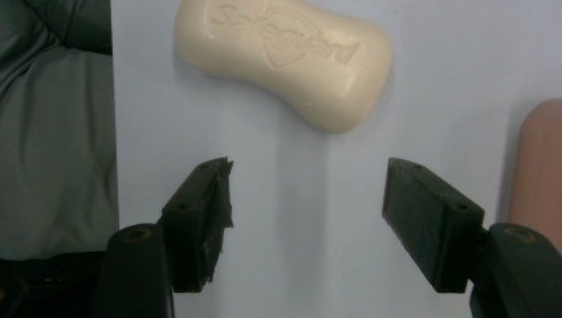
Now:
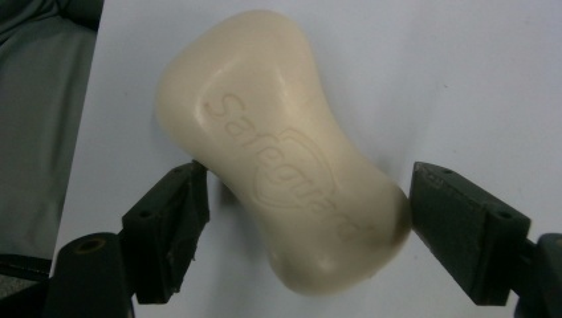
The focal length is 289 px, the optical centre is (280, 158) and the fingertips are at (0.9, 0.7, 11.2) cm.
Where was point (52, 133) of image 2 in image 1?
[84, 125]
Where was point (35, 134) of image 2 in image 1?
[71, 129]
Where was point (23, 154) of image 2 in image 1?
[65, 146]
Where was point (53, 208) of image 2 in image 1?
[101, 186]
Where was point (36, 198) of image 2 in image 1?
[84, 179]
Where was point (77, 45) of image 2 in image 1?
[85, 60]
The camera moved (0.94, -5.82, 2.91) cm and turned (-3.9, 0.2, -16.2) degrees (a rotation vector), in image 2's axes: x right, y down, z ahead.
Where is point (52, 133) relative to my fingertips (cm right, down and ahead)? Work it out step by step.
In image 1: (84, 125)
Lens distortion: small
With the camera's turn undone = (84, 125) rotated by (3.9, -0.2, 16.2) degrees = (99, 50)
Shift in y = 50 - 133 = -83 px
Pixels from centre = 50 - 158 = -108 px
Depth = (focal length * move down - pixels from centre * move ahead) / shift = (289 * (-5.82) - (-108) * 2.91) / (-83) = (-1681.98 - (-314.28)) / (-83) = -1367.7 / (-83) = 16.5 cm
Right of the camera: about -13.2 cm
Down from the camera: about -1.5 cm
From the fingertips = (right, down, depth) - fingertips = (-13.2, -1.5, 16.5) - (0.9, 0.7, 11.2) = (-14.1, -2.2, 5.3) cm
Would closing now pinch that exact spot? no
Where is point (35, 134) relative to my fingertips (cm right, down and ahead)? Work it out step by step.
In image 1: (71, 129)
Lens distortion: small
With the camera's turn undone = (71, 129) rotated by (3.9, -0.2, 16.2) degrees = (86, 50)
Shift in y = 50 - 134 = -84 px
Pixels from centre = 50 - 158 = -108 px
Depth = (focal length * move down - pixels from centre * move ahead) / shift = (289 * (-5.82) - (-108) * 2.91) / (-84) = (-1681.98 - (-314.28)) / (-84) = -1367.7 / (-84) = 16.3 cm
Right of the camera: about -14.0 cm
Down from the camera: about -1.4 cm
From the fingertips = (right, down, depth) - fingertips = (-14.0, -1.4, 16.3) - (0.9, 0.7, 11.2) = (-14.9, -2.1, 5.1) cm
Would closing now pinch that exact spot? no
